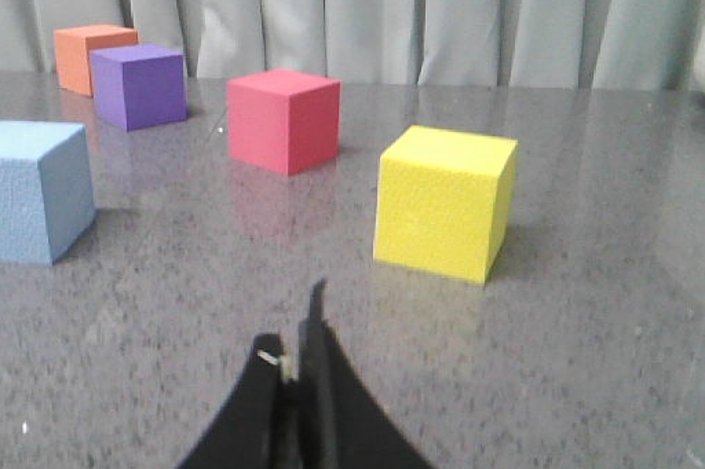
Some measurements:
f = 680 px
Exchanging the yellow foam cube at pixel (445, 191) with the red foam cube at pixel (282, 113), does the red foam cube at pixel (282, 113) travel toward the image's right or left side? right
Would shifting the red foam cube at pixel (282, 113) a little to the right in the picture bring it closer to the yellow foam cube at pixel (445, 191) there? yes
